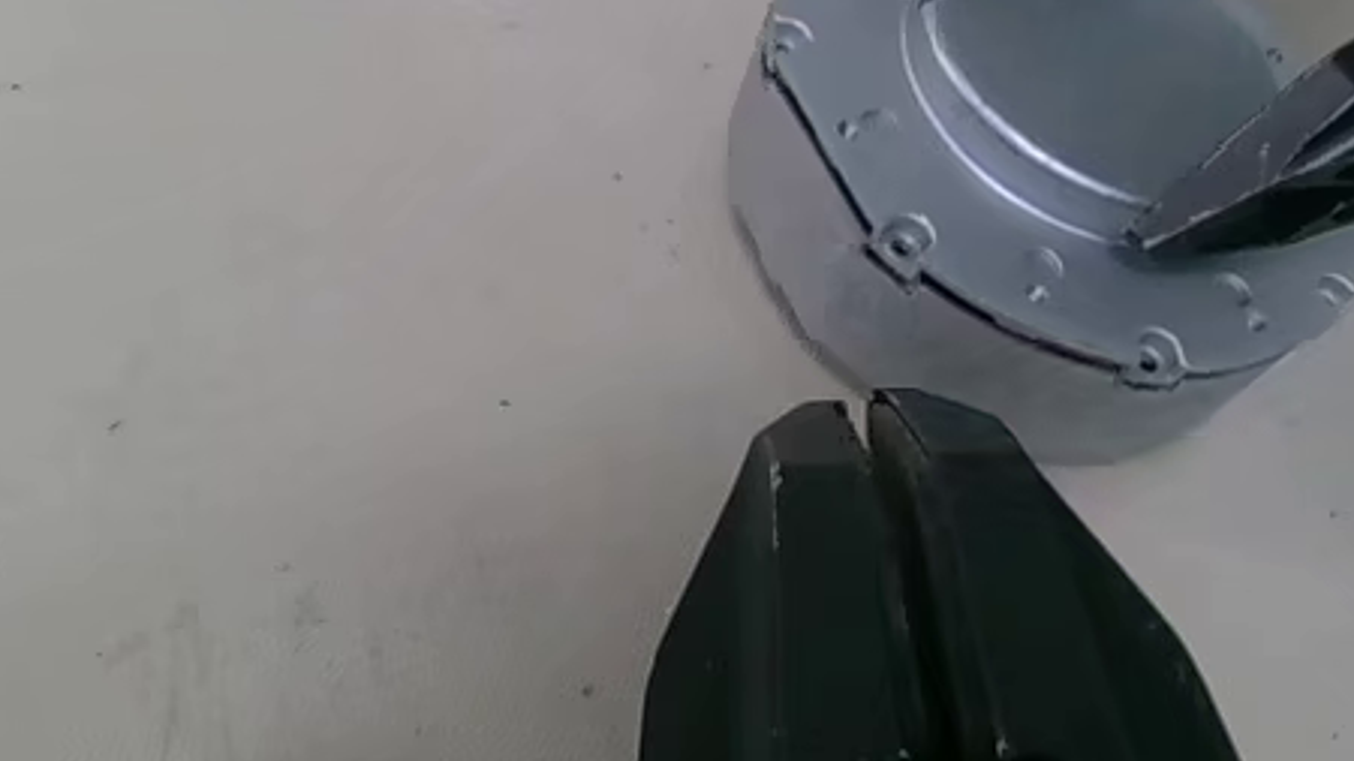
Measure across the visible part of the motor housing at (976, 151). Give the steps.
Physical size ≈ 8.5 cm
Edge pixels: (752, 63), (1351, 300)
Size in the image = √((1351 - 752)² + (300 - 63)²) = 644 px
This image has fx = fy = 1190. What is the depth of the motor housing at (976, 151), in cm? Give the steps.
Distance from the camera = focal length × physical size / size in the image = 1190 × 8.5 / 644 = 15.7 cm
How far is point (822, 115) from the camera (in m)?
0.152
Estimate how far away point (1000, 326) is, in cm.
14.2
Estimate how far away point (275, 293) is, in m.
0.160
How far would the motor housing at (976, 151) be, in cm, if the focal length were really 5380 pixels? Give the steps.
Distance from the camera = focal length × physical size / size in the image = 5380 × 8.5 / 644 = 71.0 cm
